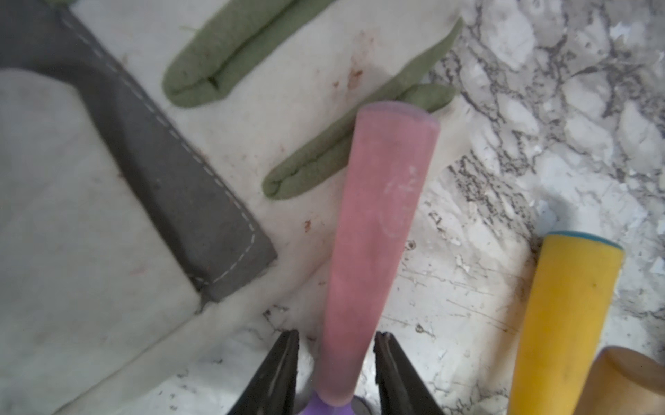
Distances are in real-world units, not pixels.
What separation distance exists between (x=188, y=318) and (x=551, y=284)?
0.152 metres

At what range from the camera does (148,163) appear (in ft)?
0.238

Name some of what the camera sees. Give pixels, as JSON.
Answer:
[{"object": "pink handle", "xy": [377, 233]}]

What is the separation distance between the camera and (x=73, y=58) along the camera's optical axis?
0.063 m

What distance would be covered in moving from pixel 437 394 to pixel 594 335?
71 mm

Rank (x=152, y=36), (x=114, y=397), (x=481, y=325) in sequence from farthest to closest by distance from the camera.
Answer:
(x=481, y=325), (x=114, y=397), (x=152, y=36)

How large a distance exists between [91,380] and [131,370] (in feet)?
0.038

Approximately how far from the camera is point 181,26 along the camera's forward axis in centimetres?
6.6

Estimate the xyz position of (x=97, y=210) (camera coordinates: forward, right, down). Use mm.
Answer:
(69, -71, -1)

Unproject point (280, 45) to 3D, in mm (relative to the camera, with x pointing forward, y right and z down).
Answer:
(74, -18, -50)

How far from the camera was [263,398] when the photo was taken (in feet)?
0.202

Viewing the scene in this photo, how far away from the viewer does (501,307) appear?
118mm

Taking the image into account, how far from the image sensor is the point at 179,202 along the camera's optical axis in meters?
0.078

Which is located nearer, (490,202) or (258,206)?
(258,206)

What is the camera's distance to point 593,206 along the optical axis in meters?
0.120

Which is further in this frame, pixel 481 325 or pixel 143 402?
pixel 481 325

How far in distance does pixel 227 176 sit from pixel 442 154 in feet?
0.275

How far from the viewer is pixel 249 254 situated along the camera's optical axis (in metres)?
0.085
